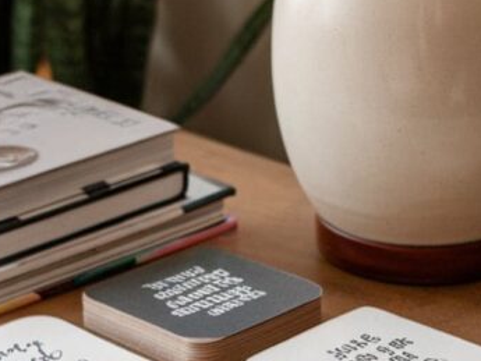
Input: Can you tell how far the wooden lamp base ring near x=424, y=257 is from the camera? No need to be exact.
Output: The camera is 1.4 m from the wooden lamp base ring near x=424, y=257.
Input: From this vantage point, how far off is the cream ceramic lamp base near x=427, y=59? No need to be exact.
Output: Roughly 1.4 m.
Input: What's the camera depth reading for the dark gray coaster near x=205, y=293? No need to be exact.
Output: Close to 1.4 m.
